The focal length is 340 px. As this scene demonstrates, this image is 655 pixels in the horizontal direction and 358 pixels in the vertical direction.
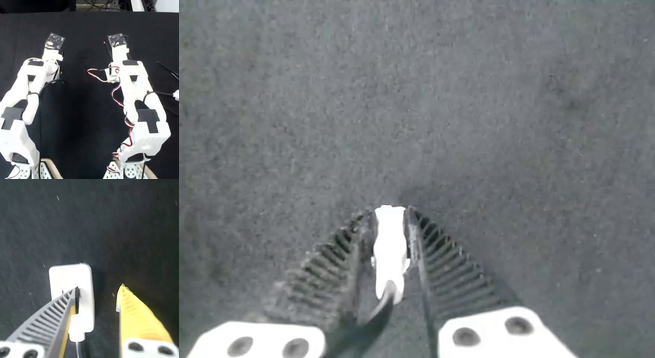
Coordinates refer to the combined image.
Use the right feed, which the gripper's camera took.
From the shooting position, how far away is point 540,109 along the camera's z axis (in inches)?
5.25

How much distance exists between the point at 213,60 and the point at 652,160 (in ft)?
0.579

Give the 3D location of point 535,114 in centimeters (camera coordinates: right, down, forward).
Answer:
(4.8, -2.4, 13.4)

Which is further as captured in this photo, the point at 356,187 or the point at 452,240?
the point at 356,187

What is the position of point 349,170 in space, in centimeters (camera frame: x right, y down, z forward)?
(-2.5, -0.1, 13.4)

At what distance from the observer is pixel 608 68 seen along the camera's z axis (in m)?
0.132

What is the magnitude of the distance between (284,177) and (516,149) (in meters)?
0.093

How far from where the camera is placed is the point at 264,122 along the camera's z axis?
5.16 inches

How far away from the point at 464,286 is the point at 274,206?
8.4 centimetres

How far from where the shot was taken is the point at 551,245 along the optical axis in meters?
0.140

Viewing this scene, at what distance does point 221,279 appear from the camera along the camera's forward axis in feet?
0.454

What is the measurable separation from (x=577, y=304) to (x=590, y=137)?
7.0 cm

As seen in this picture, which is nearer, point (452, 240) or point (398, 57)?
point (452, 240)

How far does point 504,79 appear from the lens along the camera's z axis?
0.132 m

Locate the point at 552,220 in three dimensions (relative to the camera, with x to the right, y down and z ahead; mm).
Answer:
(57, 19, 139)

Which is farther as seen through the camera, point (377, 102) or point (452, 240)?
point (377, 102)

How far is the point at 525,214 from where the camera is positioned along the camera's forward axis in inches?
5.45

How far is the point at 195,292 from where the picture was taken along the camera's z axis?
0.139m

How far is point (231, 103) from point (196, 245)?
0.058 metres

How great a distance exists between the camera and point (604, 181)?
13.8 centimetres

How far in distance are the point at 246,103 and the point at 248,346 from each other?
0.090 m
